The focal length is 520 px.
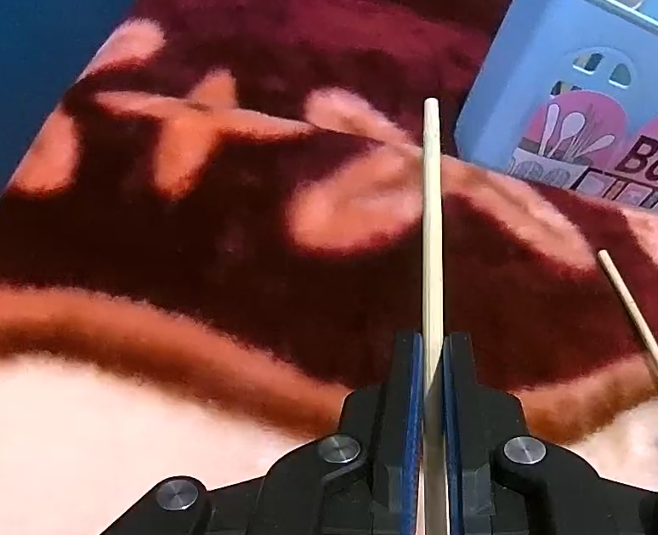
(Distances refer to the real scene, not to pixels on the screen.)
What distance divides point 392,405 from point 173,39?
249 millimetres

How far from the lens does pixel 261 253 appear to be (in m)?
0.188

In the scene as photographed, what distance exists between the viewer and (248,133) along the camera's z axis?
0.224 m

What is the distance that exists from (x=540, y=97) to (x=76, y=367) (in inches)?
8.54

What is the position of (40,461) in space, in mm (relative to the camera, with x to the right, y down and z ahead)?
(-85, 56, 127)

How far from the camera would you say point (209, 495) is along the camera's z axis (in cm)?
7.9

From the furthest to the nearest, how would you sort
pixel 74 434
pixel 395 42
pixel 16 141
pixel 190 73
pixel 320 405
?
pixel 16 141 → pixel 395 42 → pixel 190 73 → pixel 320 405 → pixel 74 434

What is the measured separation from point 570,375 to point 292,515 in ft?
0.472

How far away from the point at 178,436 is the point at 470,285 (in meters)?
0.119

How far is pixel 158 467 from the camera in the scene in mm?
136

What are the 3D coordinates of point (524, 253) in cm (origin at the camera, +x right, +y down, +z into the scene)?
(8.3, -0.5, 21.2)

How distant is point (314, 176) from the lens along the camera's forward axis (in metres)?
0.216

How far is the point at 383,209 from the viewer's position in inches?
8.35

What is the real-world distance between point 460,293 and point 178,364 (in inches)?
4.13

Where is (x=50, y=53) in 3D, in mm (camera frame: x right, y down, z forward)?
(-330, -226, 504)

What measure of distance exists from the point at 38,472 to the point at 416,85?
26.9 cm

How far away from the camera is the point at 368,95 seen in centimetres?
28.3

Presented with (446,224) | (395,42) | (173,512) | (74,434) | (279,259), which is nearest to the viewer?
(173,512)

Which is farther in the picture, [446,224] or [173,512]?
[446,224]

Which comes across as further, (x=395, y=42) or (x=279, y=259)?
(x=395, y=42)

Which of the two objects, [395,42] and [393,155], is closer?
[393,155]

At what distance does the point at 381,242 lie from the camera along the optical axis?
202mm

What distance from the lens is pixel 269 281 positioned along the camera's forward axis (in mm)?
182
